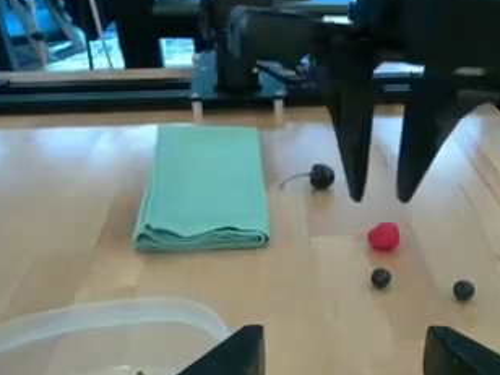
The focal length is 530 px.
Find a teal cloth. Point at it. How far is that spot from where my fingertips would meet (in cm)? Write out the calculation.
Where the fingertips would meet: pixel (348, 353), depth ~ 11.0 cm
Teal cloth: pixel (203, 206), depth ~ 47.4 cm
Forward = object depth - fingertip depth = 47.4 - 11.0 = 36.4 cm
Right of the fingertips ~ -9.7 cm
Down from the fingertips ~ -6.8 cm
Total distance = sqrt(forward**2 + right**2 + down**2) = sqrt(36.4**2 + (-9.7)**2 + (-6.8)**2) = 38.3 cm
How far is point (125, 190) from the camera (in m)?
0.529
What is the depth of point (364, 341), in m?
0.367
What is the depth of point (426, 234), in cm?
47.4
